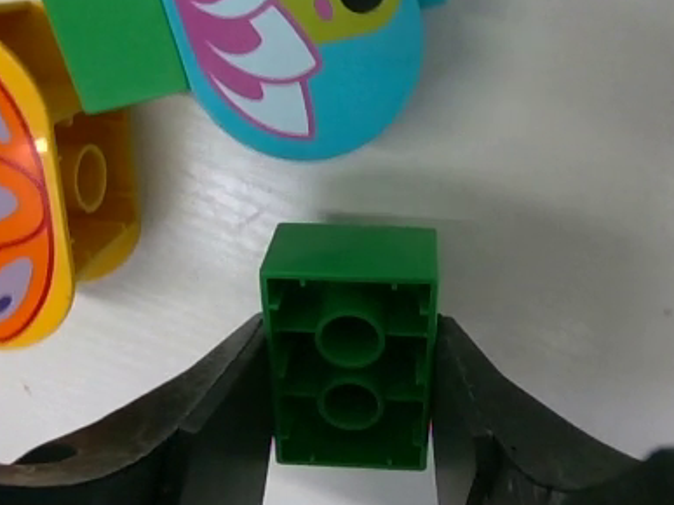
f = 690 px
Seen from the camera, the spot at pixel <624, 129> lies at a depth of 0.133 meters.
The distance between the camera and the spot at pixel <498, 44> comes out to 0.130 meters.
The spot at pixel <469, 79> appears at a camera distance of 0.134 meters.
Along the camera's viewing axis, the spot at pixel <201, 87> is 0.110 meters out.
